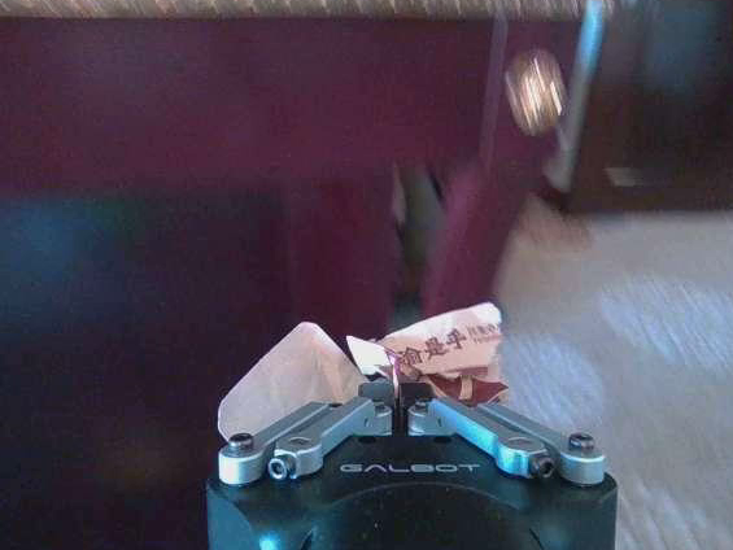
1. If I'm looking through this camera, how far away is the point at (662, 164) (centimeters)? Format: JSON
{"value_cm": 162.9}
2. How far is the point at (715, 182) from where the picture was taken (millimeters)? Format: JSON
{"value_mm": 1674}
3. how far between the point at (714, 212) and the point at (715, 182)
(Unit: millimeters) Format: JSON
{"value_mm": 107}
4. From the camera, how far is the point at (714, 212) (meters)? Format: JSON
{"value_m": 1.718}
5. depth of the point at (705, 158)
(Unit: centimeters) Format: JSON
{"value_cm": 164.1}
